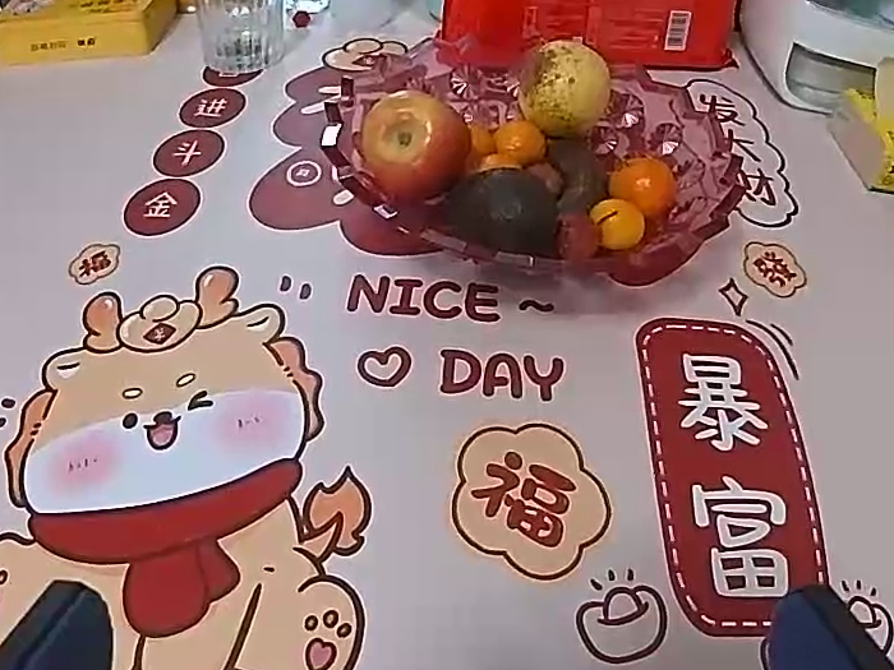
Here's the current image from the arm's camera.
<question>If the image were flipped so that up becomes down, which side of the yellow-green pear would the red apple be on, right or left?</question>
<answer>Left</answer>
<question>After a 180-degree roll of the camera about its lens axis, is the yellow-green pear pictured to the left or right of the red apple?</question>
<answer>Left</answer>
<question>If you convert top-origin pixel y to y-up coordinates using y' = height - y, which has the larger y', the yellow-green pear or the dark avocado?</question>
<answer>The yellow-green pear</answer>
